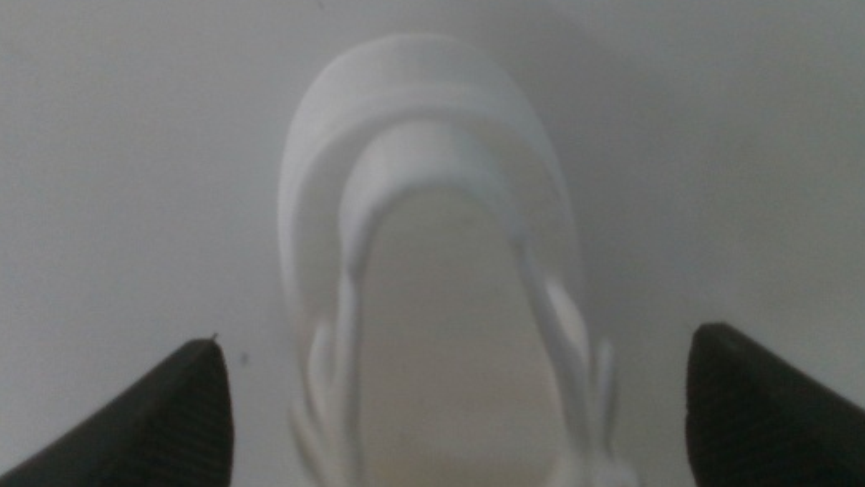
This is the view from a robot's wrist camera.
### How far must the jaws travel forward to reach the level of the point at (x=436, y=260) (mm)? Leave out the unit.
24

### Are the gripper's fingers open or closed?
Open

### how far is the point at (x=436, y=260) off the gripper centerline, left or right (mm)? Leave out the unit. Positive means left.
5

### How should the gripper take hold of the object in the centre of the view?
Centre the object between the two fingers and close them gently on its sides.

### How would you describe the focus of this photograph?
Soft and somewhat blurry

